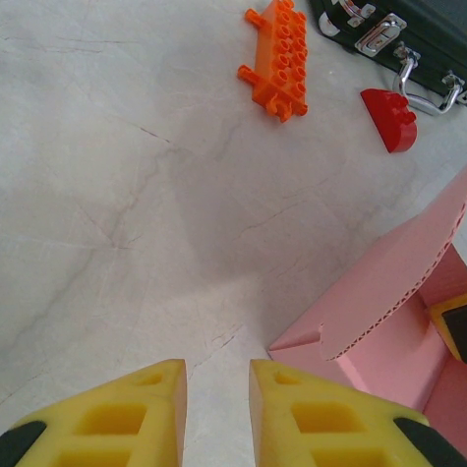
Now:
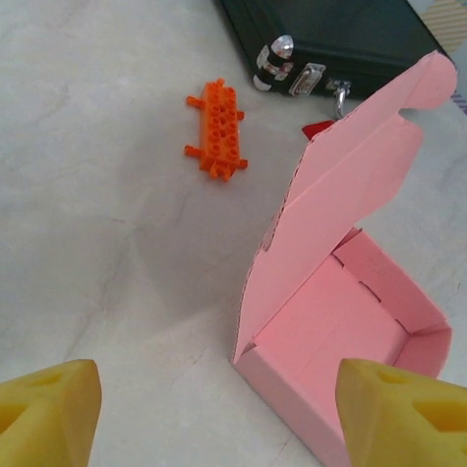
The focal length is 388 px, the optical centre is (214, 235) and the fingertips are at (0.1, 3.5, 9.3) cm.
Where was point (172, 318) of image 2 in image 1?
[203, 278]
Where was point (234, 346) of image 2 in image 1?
[277, 336]
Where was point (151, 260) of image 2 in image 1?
[185, 195]
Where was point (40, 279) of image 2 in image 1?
[29, 181]
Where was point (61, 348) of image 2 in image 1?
[45, 289]
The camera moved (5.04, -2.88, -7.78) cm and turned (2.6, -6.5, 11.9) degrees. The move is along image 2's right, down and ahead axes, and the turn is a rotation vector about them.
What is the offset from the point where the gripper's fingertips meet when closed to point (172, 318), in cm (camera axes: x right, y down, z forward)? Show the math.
Same point in image 1: (203, 278)
Lens distortion: small
Without the rotation = (203, 278) rotated by (-2.6, 6.5, -11.9) degrees = (258, 293)
Disparity in x = 258 - 172 = 86 px
Pixels from centre = 258 - 214 = 44 px
Depth = (focal length · move right - pixels from centre · move ahead) / disparity = (388 · 5.04 - 44 · (-7.78)) / 86 = (1955.52 - (-342.32)) / 86 = 2297.84 / 86 = 26.7 cm
Right of the camera = (x - centre x) · depth / focal length = (172 - 214) · 26.7 / 388 = -2.9 cm
Down from the camera = (y - centre y) · depth / focal length = (318 - 235) · 26.7 / 388 = 5.7 cm
From the fingertips = (right, down, depth) - fingertips = (-2.9, 5.7, 26.7) - (0.1, 3.5, 9.3) = (-3.0, 2.2, 17.4) cm
Would the fingertips close on that exact spot? no
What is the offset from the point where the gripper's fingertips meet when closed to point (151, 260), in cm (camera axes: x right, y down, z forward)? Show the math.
Same point in image 1: (185, 195)
Lens distortion: small
Without the rotation = (185, 195) rotated by (-2.6, 6.5, -11.9) degrees = (223, 215)
Disparity in x = 223 - 151 = 72 px
Pixels from centre = 223 - 214 = 9 px
Depth = (focal length · move right - pixels from centre · move ahead) / disparity = (388 · 5.04 - 9 · (-7.78)) / 72 = (1955.52 - (-70.02)) / 72 = 2025.54 / 72 = 28.1 cm
Right of the camera = (x - centre x) · depth / focal length = (151 - 214) · 28.1 / 388 = -4.6 cm
Down from the camera = (y - centre y) · depth / focal length = (260 - 235) · 28.1 / 388 = 1.8 cm
From the fingertips = (right, down, depth) - fingertips = (-4.6, 1.8, 28.1) - (0.1, 3.5, 9.3) = (-4.7, -1.7, 18.8) cm
Would the fingertips close on that exact spot? no
